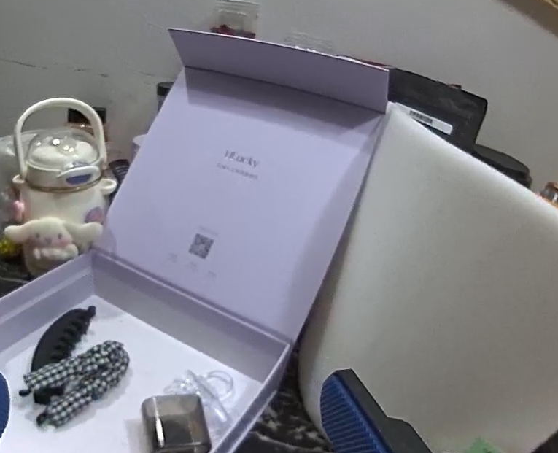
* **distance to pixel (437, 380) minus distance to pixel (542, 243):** 6.7 cm
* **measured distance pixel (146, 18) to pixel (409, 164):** 45.0 cm
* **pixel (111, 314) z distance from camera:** 42.0 cm
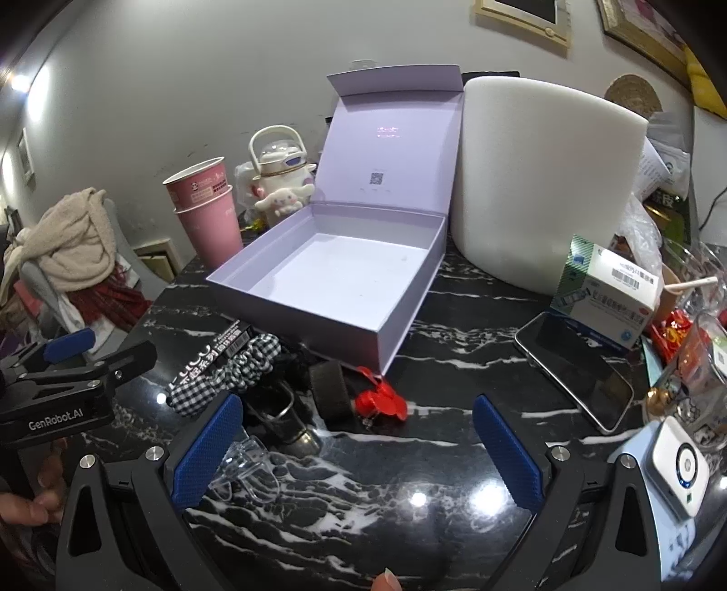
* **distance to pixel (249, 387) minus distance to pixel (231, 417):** 9.4 cm
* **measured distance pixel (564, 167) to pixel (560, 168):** 0.5 cm
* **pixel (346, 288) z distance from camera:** 34.0 cm
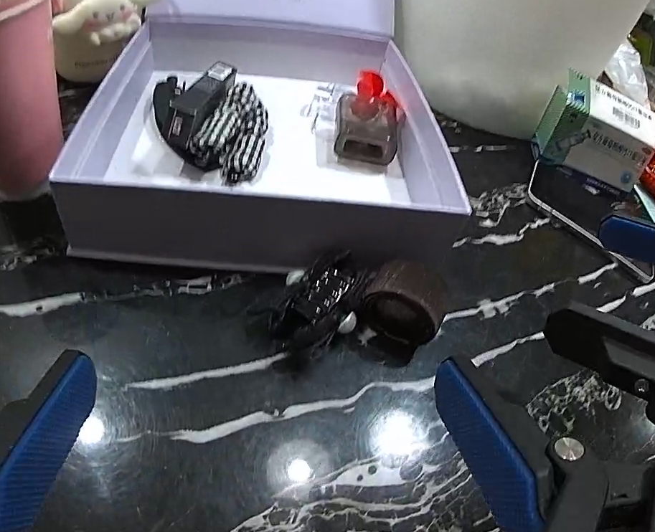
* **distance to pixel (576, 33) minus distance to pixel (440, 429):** 9.8 cm
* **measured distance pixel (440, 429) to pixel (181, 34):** 36.2 cm
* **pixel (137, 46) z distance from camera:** 30.2 cm
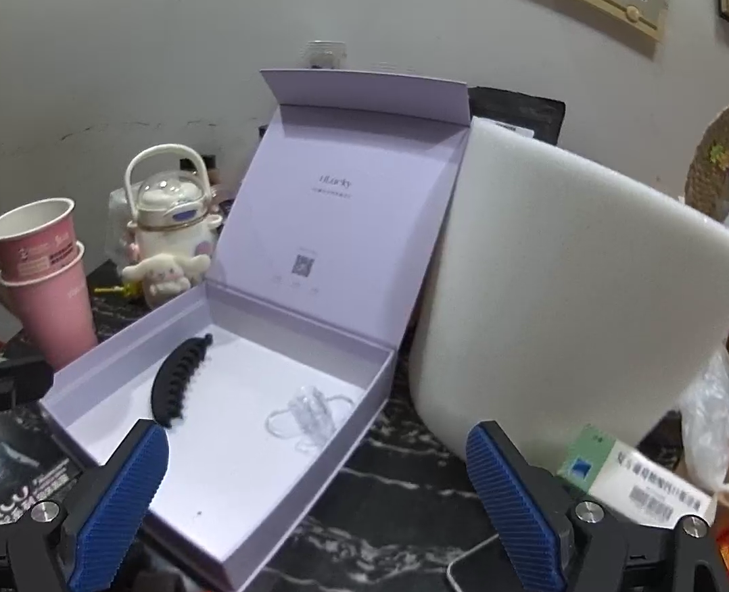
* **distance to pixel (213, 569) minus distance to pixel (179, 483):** -7.5 cm
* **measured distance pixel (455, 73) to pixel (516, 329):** 40.8 cm
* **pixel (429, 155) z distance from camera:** 37.8 cm
